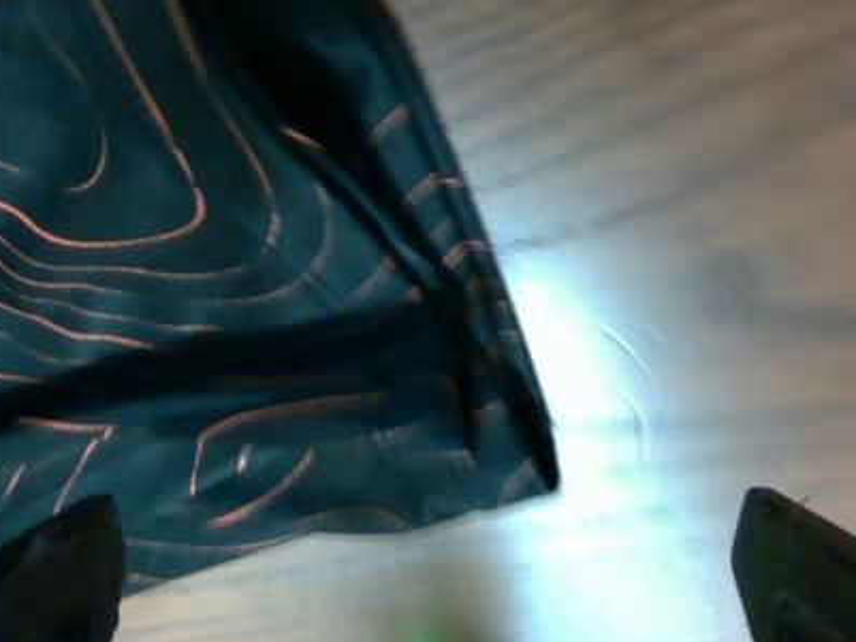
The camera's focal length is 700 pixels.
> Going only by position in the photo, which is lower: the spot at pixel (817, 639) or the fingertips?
The spot at pixel (817, 639).
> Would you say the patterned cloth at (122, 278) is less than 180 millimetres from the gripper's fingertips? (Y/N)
Y.
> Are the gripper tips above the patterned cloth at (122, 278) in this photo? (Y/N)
N.
